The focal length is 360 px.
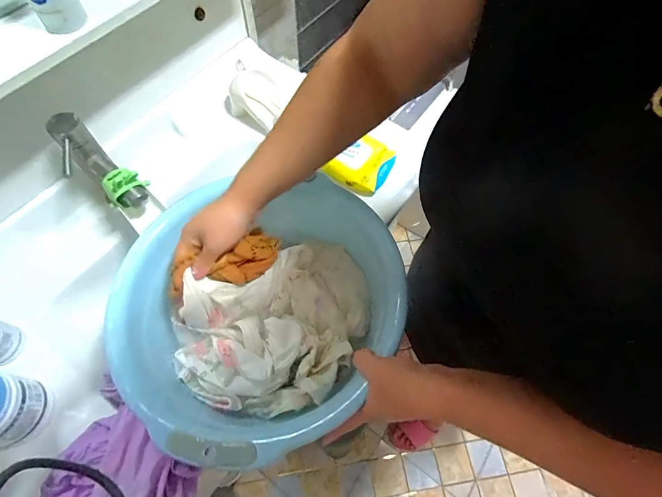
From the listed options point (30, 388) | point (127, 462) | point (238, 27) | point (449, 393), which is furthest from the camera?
point (238, 27)

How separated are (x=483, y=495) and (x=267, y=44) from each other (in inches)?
55.64

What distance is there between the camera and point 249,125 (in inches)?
28.24

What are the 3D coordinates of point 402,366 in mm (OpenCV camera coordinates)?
(68, 112, 344)

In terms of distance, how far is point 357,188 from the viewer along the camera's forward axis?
2.084ft

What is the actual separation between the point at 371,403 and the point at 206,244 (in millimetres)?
253

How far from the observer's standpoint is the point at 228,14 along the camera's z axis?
2.183ft

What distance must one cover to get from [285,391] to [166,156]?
1.609ft

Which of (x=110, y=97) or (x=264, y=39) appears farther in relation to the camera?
(x=264, y=39)

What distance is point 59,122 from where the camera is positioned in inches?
18.66

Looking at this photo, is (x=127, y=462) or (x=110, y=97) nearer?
(x=127, y=462)

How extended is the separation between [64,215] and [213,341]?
1.187ft

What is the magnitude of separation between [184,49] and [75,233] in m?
0.373

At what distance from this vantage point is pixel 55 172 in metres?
0.557

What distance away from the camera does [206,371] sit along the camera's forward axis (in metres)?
0.449

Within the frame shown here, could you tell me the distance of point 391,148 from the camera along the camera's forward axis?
0.646m

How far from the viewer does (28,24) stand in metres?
0.426

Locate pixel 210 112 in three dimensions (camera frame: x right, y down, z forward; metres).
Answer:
(-0.237, -0.268, 0.711)

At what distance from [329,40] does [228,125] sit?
1.606ft

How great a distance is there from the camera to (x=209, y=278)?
443mm

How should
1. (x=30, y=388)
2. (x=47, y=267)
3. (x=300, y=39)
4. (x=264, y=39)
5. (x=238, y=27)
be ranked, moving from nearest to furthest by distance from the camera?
(x=30, y=388)
(x=47, y=267)
(x=238, y=27)
(x=264, y=39)
(x=300, y=39)

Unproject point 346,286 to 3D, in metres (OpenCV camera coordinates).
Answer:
(0.020, 0.051, 0.482)
